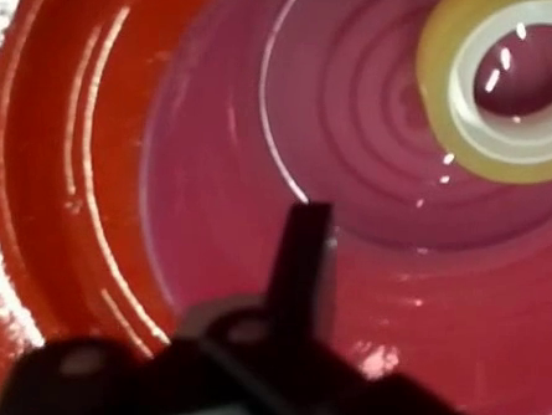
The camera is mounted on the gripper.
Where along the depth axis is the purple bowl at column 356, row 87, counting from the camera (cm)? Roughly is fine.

Around 20 cm.

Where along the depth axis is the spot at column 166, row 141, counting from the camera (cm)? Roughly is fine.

Around 20 cm.

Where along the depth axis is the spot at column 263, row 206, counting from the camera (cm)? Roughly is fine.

Around 21 cm.

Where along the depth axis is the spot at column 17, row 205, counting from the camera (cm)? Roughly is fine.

Around 20 cm.

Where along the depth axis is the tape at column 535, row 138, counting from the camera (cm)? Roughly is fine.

Around 18 cm.

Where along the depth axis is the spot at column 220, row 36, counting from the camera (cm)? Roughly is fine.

Around 19 cm.

